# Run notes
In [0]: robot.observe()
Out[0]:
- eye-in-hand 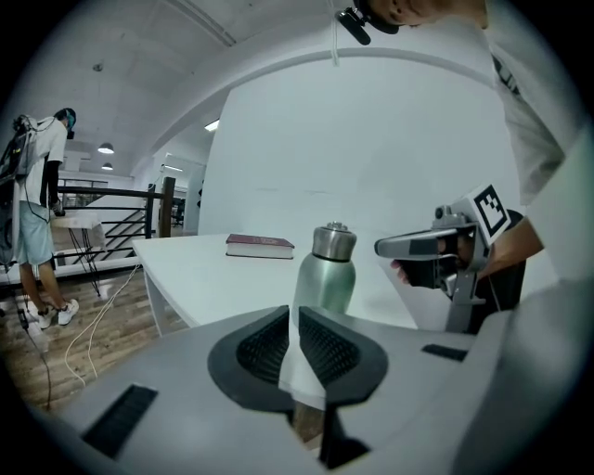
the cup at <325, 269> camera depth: 149 mm.
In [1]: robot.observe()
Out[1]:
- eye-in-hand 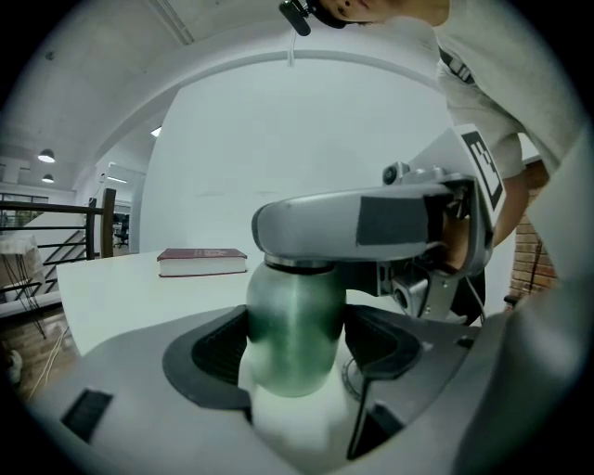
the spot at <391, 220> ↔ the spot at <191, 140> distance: 1093 mm.
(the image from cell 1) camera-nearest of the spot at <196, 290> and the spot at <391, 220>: The spot at <391, 220>.
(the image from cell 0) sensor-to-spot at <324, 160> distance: 663 mm.
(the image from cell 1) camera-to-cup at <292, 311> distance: 63 mm.
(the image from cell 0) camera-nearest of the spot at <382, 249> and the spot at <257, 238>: The spot at <382, 249>.
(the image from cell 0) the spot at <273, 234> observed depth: 800 mm.
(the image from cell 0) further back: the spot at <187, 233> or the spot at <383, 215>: The spot at <187, 233>.
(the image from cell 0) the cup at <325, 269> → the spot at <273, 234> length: 673 mm.
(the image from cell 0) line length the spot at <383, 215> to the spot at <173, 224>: 6031 mm.
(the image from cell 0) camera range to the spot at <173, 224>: 4120 mm.
